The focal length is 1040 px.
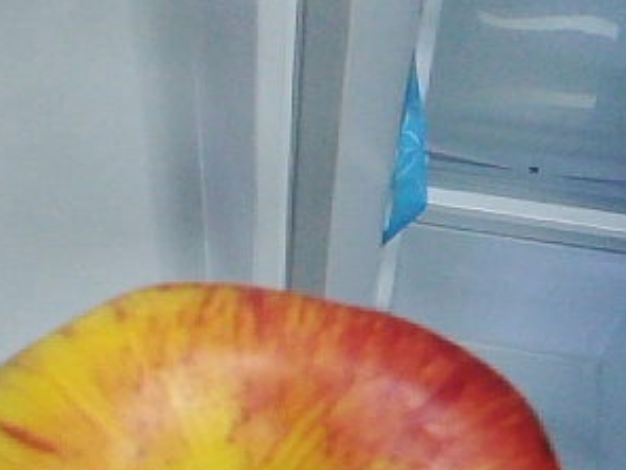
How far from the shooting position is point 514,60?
1.123m

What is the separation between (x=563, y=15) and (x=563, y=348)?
42.2 cm

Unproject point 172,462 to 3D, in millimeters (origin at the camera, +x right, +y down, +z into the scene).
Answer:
(-12, 20, 90)

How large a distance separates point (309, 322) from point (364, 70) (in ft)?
1.577

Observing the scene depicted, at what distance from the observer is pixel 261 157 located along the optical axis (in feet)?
1.441

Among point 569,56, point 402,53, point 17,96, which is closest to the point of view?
point 17,96

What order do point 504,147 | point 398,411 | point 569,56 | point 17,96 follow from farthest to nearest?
point 504,147 → point 569,56 → point 17,96 → point 398,411

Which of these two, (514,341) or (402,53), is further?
(514,341)

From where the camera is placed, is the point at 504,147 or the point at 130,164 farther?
the point at 504,147

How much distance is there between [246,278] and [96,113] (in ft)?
0.393

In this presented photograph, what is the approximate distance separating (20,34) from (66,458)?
0.994 ft

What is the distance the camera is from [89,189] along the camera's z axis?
442mm

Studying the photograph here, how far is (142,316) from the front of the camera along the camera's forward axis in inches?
3.94

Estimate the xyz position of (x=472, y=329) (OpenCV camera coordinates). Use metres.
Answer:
(0.197, 0.117, 1.304)

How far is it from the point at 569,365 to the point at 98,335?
1260 millimetres

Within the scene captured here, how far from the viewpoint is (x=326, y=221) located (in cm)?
61.3

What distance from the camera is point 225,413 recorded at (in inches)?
3.64

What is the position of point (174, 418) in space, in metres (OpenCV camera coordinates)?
(-0.012, 0.016, 0.092)

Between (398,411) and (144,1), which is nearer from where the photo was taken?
(398,411)

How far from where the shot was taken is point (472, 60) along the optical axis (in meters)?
1.131

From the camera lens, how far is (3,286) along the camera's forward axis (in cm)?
44.5

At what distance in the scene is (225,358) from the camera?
0.312 feet

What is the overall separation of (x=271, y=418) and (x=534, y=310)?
1192 millimetres
